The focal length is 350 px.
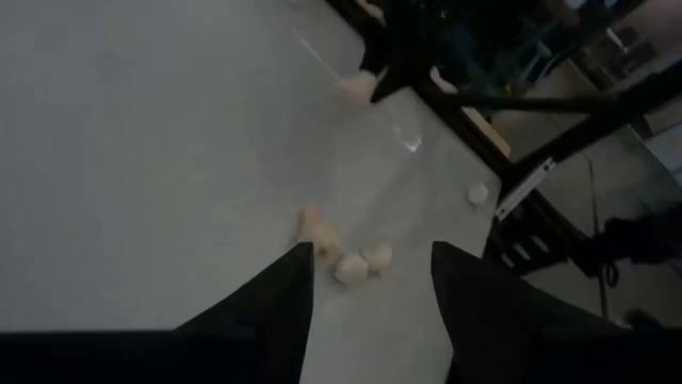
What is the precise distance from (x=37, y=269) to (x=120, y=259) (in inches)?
1.98

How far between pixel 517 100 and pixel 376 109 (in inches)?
10.89

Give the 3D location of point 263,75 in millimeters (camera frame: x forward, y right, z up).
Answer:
(478, -111, 167)

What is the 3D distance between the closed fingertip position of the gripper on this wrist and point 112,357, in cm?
8.2

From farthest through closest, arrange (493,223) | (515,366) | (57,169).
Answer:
1. (493,223)
2. (57,169)
3. (515,366)

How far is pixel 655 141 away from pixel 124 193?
516.8 cm

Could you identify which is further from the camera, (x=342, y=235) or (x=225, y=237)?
(x=342, y=235)

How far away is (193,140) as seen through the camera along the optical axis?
1.201 feet

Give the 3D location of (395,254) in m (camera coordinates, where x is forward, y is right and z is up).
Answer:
(0.451, 0.068, -0.077)

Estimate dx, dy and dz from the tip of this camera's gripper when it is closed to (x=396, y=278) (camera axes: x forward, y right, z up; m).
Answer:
(0.322, 0.057, -0.085)

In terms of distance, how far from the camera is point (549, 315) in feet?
0.20

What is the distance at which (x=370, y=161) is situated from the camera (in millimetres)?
516

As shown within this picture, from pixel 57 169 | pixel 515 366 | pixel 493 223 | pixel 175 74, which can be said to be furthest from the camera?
pixel 493 223

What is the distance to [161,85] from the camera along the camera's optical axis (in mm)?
376

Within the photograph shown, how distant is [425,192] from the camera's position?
1.825ft

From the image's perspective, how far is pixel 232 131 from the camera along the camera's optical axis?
1.316 ft

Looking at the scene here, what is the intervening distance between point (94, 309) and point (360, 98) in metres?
0.37

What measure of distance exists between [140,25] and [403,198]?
1.322 ft

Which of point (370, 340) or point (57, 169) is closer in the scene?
point (57, 169)

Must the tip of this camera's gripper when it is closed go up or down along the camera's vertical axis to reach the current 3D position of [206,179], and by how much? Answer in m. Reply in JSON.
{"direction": "up", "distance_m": 0.035}

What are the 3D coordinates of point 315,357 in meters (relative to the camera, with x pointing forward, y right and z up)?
(0.326, -0.026, -0.154)

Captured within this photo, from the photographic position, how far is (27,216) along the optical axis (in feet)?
0.84

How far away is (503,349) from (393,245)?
394 millimetres

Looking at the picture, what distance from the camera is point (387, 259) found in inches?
15.69

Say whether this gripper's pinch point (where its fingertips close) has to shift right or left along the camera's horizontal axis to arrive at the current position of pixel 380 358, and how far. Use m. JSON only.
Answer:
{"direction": "right", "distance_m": 0.029}

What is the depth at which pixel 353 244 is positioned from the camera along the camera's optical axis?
1.375ft
